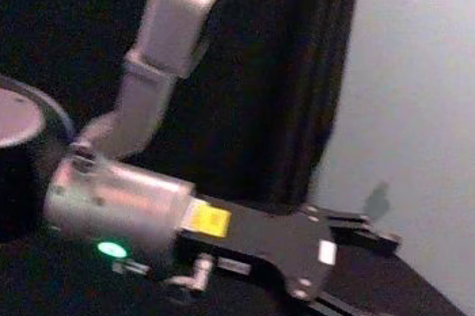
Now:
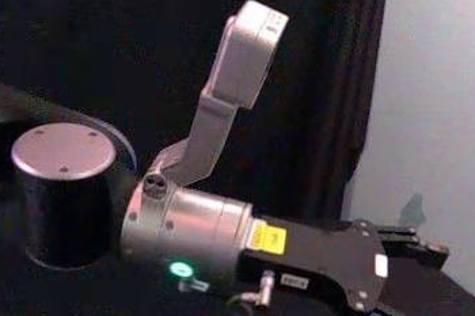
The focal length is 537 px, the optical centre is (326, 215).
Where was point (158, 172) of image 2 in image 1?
[87, 144]
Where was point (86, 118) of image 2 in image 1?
[15, 84]
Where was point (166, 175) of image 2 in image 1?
[96, 147]
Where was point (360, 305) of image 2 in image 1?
[300, 293]
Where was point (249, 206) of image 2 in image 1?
[187, 185]
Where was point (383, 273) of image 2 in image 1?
[328, 260]
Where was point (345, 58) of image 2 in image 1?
[315, 41]
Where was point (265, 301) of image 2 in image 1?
[200, 286]
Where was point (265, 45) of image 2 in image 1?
[199, 7]
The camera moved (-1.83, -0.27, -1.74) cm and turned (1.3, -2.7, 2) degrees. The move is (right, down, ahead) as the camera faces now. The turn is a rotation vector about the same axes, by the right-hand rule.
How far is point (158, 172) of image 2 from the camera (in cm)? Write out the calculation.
In image 1: (87, 144)
Lens distortion: small
Without the rotation = (87, 144) rotated by (-1.3, 2.7, -2) degrees = (115, 165)
Parallax in x = 115 - 158 = -43 px
Pixels from centre = 115 - 326 = -211 px
Depth = (focal length * move right - pixels from centre * move ahead) / parallax = (537 * (-1.83) - (-211) * (-1.74)) / (-43) = (-982.71 - 367.14) / (-43) = -1349.85 / (-43) = 31.4 cm
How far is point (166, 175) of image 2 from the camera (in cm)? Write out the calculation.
In image 1: (96, 147)
Lens distortion: small
Without the rotation = (96, 147) rotated by (-1.3, 2.7, -2) degrees = (124, 168)
Parallax in x = 124 - 166 = -42 px
Pixels from centre = 124 - 326 = -202 px
Depth = (focal length * move right - pixels from centre * move ahead) / parallax = (537 * (-1.83) - (-202) * (-1.74)) / (-42) = (-982.71 - 351.48) / (-42) = -1334.19 / (-42) = 31.8 cm
